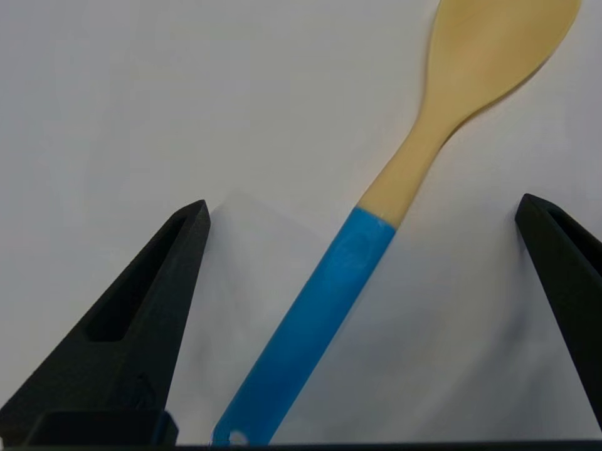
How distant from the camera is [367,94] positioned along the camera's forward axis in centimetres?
13.1

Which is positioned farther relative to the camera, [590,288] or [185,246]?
[185,246]

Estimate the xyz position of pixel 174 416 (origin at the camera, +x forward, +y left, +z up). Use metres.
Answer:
(0.124, 0.038, -0.057)

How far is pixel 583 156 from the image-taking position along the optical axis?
0.117 meters

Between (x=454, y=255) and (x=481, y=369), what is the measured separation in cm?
3.4

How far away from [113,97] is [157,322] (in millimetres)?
94

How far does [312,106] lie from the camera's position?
0.435ft

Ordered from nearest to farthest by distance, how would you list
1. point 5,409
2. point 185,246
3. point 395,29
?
point 5,409, point 185,246, point 395,29

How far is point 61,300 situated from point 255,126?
8.4 centimetres

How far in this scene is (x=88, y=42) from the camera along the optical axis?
0.149m

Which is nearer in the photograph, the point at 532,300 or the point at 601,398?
the point at 601,398

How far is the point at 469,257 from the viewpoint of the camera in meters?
0.117

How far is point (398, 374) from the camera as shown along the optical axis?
11.5 cm

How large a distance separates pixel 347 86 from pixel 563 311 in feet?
0.299

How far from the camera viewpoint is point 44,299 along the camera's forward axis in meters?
0.136

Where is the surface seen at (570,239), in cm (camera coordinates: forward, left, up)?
(9.1, -6.4, -0.3)

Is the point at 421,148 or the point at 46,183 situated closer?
the point at 421,148

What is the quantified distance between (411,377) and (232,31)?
0.127m

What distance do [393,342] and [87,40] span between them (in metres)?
0.147

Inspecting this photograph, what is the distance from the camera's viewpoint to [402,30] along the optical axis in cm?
13.2

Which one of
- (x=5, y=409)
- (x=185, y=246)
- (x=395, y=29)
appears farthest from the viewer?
(x=395, y=29)

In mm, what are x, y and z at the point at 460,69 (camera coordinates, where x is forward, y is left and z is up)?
(122, -50, 49)

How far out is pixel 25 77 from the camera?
151 mm
